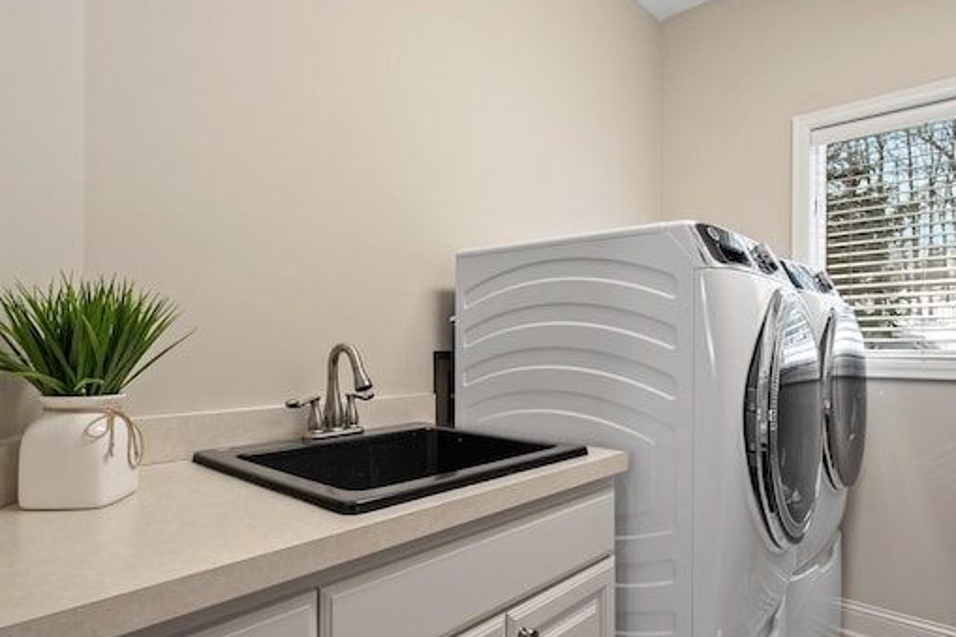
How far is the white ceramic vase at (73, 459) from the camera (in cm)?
92.2
